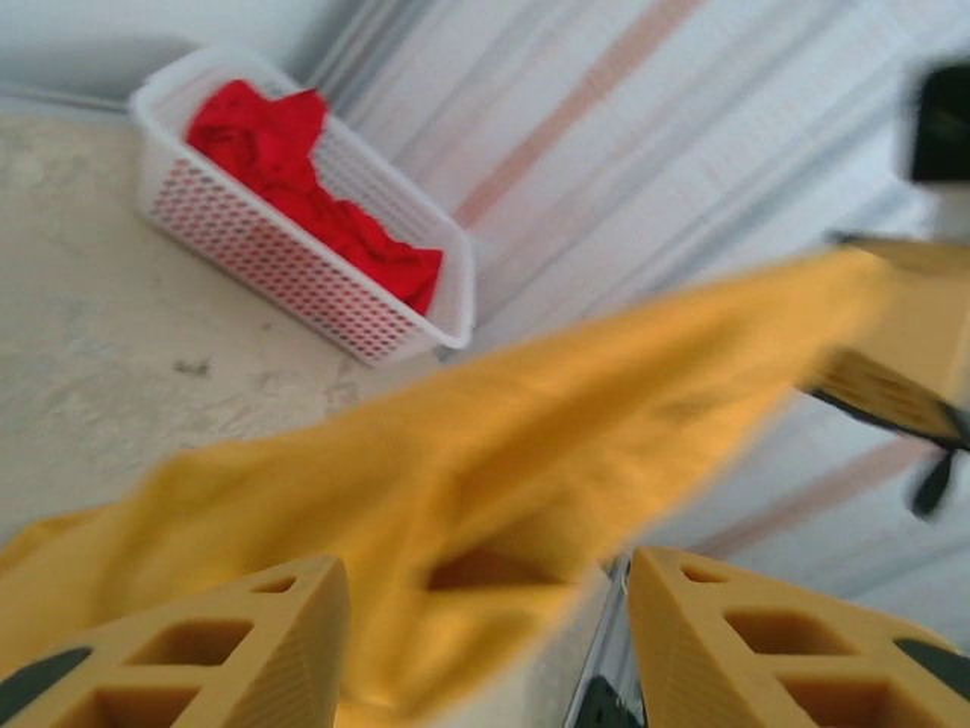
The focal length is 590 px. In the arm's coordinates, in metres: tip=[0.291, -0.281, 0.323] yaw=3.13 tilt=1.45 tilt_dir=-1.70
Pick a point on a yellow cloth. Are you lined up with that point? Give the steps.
Yellow cloth: at (470, 493)
Going straight down, the gripper lands: below the image
Gap right in the image ≈ 0.018 m
Gap up in the image ≈ 0.045 m
Image right, in the arm's axes = (cos(yaw), sin(yaw)) = (cos(3.13), sin(3.13)) = (-1.000, 0.012)
Image up, in the arm's axes = (-sin(yaw), cos(yaw)) = (-0.012, -1.000)
Move = gap right × image right + gap up × image up = 0.018 × (-1.000, 0.012) + 0.045 × (-0.012, -1.000) = (-0.019, -0.045) m
Goal = tip + move = (0.291, -0.281) + (-0.019, -0.045) = (0.272, -0.326) m
Length of the move = √((-0.019)² + (-0.045)²) = 0.049 m
Lined up (within 0.02 m)? 0.049 ≥ 0.02, so no
